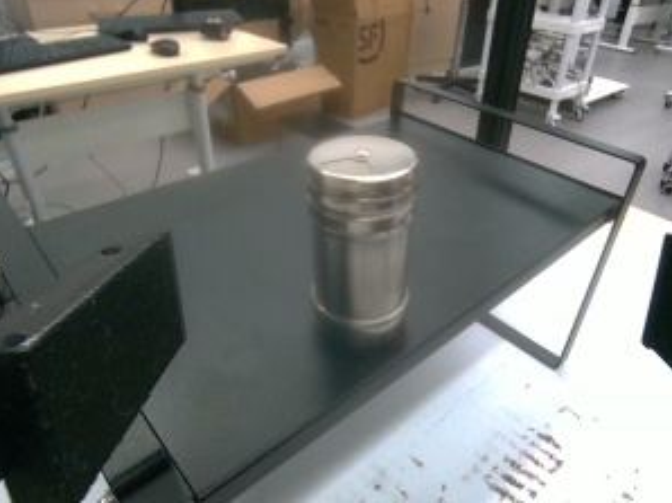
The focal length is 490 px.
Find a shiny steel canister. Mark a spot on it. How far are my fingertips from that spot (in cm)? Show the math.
Where the fingertips would meet: pixel (407, 241), depth ≈ 11.2 cm
Shiny steel canister: pixel (361, 168), depth ≈ 16.9 cm
Forward = object depth - fingertip depth = 16.9 - 11.2 = 5.7 cm
Right of the fingertips ≈ -1.1 cm
Down from the fingertips ≈ -2.4 cm
Total distance = sqrt(forward^2 + right^2 + down^2) = sqrt(5.7^2 + (-1.1)^2 + (-2.4)^2) = 6.3 cm
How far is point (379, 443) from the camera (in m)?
0.332
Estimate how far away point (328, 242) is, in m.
0.181
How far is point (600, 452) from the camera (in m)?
0.332
